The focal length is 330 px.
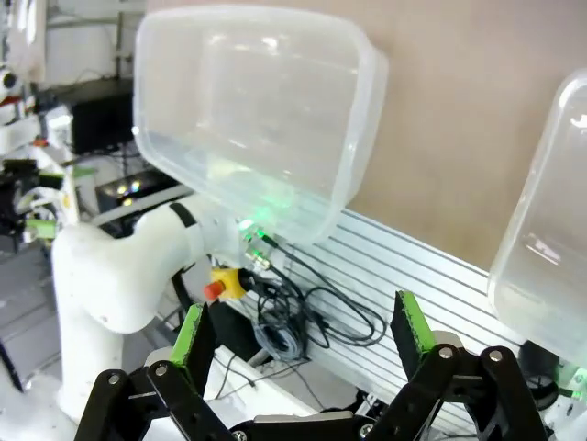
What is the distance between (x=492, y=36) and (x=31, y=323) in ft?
14.330

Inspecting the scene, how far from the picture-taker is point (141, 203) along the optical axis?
1.726 meters

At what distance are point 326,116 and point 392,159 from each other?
91 millimetres

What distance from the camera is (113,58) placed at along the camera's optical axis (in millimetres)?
1835

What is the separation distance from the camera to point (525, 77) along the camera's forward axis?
0.228 metres

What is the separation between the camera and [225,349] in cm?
80.4

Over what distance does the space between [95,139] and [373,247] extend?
137.4cm

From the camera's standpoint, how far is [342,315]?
0.660 metres

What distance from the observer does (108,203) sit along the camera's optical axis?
192.9 cm

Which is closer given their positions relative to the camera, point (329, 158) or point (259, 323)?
point (329, 158)

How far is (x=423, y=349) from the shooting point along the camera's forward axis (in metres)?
0.101

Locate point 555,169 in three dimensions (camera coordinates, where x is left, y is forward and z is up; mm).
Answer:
(-243, 239, 54)

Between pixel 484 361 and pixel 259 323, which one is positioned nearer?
pixel 484 361

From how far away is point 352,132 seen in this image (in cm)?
25.3

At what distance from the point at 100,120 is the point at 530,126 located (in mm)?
1589

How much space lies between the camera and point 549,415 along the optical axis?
40.0 centimetres

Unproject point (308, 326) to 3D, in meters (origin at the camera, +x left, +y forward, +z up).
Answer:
(-0.033, 0.713, -0.217)

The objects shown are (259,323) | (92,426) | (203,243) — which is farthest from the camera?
(259,323)

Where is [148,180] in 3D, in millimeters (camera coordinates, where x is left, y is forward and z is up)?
(997, 2130, 320)

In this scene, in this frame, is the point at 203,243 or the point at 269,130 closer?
the point at 269,130

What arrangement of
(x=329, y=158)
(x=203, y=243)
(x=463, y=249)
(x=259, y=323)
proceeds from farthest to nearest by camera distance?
(x=259, y=323)
(x=203, y=243)
(x=329, y=158)
(x=463, y=249)

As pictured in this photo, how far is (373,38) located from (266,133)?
190mm

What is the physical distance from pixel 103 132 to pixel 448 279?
1516mm
